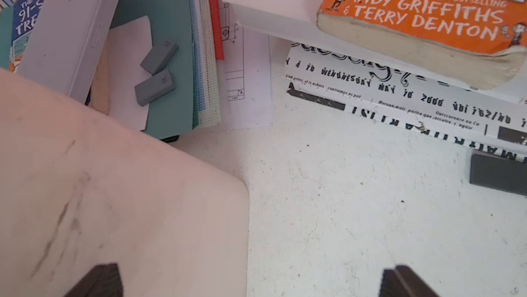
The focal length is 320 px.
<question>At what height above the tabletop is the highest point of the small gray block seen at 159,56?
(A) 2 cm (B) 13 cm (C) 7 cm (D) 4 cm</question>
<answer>D</answer>
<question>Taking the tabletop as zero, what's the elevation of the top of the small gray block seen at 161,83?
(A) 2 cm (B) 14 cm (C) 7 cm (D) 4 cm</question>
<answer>D</answer>
